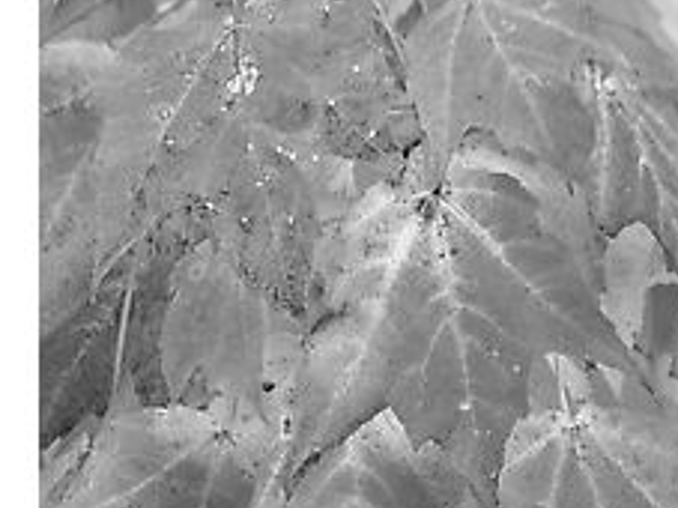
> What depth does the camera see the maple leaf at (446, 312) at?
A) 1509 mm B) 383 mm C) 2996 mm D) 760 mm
D
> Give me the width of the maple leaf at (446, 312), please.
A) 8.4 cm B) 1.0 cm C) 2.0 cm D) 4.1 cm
A
